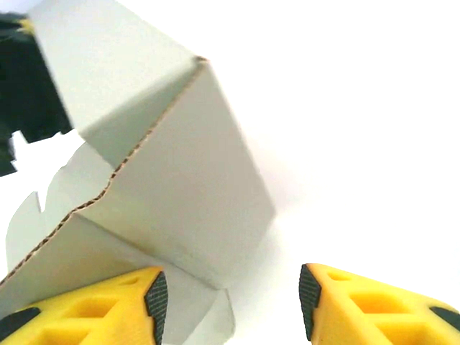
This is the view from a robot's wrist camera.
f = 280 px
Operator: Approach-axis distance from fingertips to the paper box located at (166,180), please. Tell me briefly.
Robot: I'd say 0.9cm.
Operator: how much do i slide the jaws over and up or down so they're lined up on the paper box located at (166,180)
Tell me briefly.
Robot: 2.1cm left and 3.3cm up, then it's aligned.
